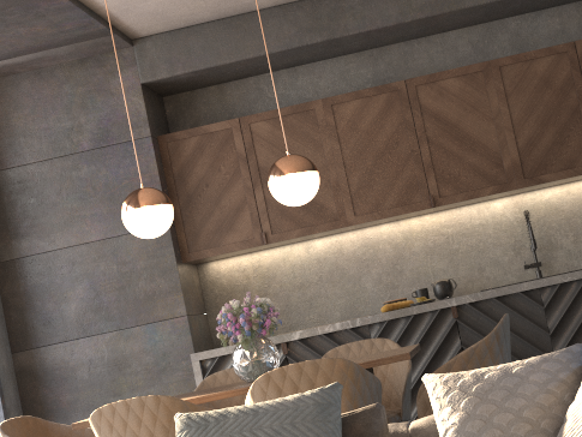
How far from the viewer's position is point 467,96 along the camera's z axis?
271 inches

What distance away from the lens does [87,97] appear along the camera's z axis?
23.5 feet

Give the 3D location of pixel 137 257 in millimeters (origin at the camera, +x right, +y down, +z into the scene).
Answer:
(-991, 256, 7035)

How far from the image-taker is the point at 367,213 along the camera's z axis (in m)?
6.93

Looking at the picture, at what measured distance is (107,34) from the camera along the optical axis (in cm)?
678

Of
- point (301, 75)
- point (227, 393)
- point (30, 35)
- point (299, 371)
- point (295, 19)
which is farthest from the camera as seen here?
point (301, 75)

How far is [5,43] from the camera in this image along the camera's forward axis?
6.61 m

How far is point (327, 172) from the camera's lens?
7.00 metres

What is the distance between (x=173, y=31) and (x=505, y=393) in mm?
4621

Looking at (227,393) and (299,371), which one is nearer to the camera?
(299,371)

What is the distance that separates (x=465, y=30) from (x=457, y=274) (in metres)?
1.68

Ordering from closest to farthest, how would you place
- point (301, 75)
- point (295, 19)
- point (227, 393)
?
point (227, 393)
point (295, 19)
point (301, 75)

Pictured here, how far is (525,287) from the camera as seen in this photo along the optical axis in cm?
647

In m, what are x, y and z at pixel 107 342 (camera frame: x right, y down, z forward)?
(-1.18, 0.81, 7.03)

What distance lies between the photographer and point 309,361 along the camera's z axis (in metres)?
3.99

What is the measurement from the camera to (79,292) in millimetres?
7087

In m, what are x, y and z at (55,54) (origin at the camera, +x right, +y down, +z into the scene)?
(-1.49, -1.05, 7.00)

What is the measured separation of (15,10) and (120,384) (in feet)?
8.03

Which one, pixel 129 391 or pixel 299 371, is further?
pixel 129 391

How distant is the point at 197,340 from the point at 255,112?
5.38 feet

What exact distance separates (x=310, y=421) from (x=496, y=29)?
4750 millimetres

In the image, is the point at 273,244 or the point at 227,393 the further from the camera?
the point at 273,244

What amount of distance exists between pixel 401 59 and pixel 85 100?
2.13 metres
